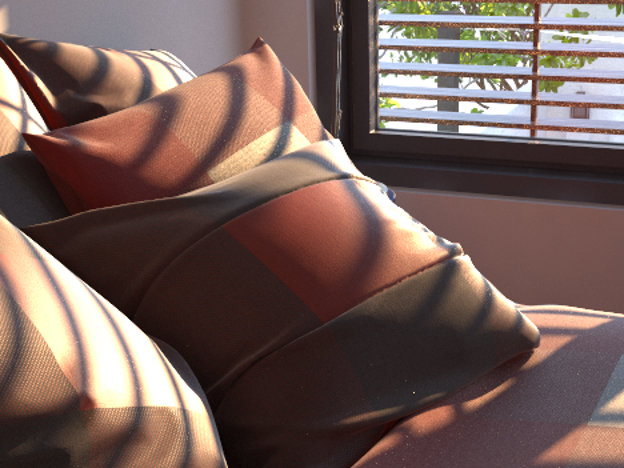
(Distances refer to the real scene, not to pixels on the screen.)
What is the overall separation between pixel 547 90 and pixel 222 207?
172 cm

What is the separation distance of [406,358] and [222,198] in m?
0.39

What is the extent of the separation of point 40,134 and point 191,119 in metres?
0.26

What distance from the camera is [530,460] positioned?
1.58 meters

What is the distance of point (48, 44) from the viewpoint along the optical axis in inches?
87.5

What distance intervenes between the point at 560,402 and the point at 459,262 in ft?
0.87

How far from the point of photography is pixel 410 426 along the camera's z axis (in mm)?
1662

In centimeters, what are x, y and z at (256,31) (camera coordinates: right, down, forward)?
(-16, -58, 342)

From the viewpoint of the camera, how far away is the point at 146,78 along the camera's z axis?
7.68ft

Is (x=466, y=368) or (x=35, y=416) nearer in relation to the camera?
(x=35, y=416)

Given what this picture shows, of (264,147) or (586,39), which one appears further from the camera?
(586,39)

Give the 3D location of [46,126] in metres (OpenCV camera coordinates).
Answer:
(-0.47, -0.19, 2.11)

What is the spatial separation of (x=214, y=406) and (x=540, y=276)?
178cm

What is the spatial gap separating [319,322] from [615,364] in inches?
20.7

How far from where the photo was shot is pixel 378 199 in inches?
75.4

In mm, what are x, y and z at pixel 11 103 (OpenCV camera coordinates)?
(-511, -221, 2012)

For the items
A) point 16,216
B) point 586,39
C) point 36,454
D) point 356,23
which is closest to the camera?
point 36,454

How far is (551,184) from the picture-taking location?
3.24 m

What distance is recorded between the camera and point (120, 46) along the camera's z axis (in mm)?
2845

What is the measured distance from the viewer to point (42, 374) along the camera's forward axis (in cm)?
131

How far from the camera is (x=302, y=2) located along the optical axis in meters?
3.34

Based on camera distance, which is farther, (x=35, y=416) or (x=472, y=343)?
(x=472, y=343)

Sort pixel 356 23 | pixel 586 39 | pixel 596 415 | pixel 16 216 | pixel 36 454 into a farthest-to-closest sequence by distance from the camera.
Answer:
pixel 356 23 → pixel 586 39 → pixel 16 216 → pixel 596 415 → pixel 36 454
